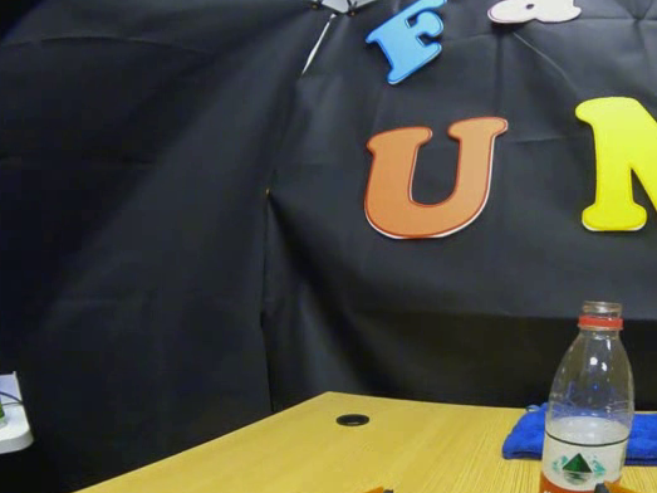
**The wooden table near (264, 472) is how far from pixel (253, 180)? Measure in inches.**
27.2

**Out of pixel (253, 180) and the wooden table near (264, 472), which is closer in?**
wooden table near (264, 472)

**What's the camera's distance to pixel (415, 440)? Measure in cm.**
43.8

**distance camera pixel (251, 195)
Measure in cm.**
90.1

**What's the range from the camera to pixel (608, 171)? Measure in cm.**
51.6

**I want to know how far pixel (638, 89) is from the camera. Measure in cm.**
52.1

